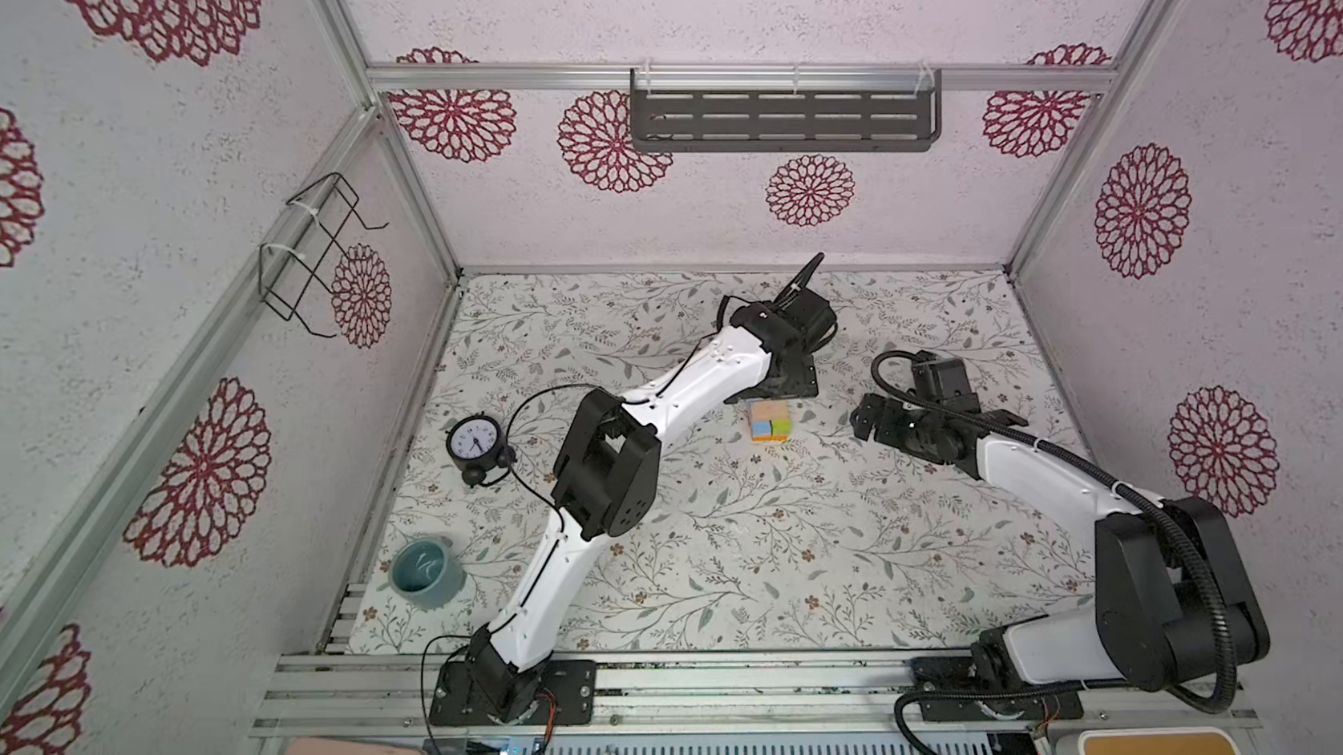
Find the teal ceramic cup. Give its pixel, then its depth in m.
(422, 569), 0.842 m
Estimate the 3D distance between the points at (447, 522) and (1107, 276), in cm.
114.7
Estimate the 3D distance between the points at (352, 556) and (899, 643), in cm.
81.2
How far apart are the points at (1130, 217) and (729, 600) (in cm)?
86.9
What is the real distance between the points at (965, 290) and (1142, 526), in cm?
80.9
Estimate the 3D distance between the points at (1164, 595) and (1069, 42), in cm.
83.6
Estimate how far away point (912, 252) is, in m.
1.273
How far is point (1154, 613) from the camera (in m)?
0.436
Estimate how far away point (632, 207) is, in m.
1.172
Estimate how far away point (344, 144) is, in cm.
89.9
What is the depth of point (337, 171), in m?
0.851
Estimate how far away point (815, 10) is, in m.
0.885
